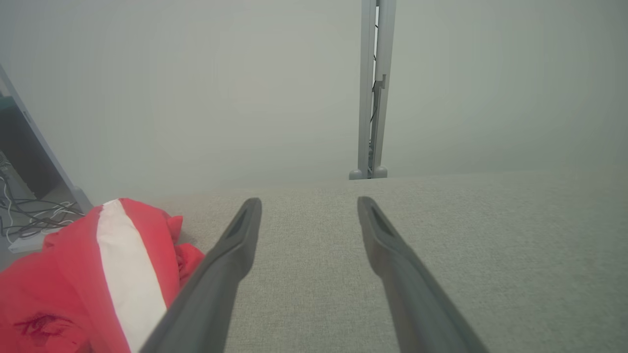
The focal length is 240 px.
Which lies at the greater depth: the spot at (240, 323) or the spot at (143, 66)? the spot at (143, 66)
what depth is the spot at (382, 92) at 62.0 centimetres
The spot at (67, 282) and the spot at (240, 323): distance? 16.1 centimetres
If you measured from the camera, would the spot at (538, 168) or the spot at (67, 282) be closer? the spot at (67, 282)
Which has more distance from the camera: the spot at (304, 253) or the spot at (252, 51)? the spot at (252, 51)
